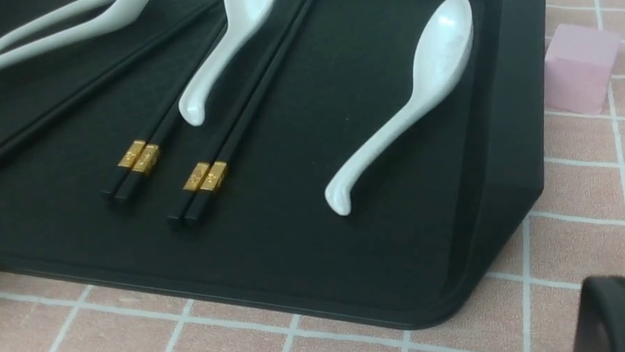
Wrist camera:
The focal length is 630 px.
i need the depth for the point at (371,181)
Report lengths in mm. About 330 millimeters
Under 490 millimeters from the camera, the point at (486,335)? Yes
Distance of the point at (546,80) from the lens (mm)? About 356 millimeters
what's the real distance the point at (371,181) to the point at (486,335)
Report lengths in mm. About 102 millimeters
